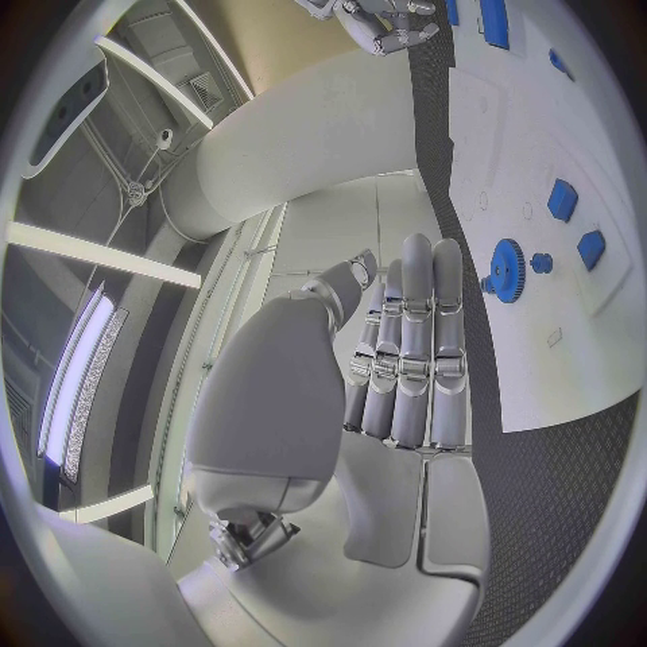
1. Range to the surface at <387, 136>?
Approximately 0.831 meters.
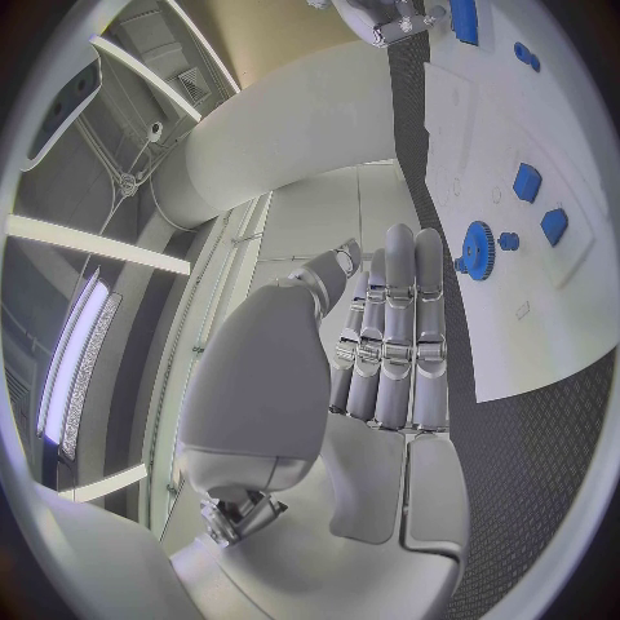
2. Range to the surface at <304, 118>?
Approximately 0.831 meters.
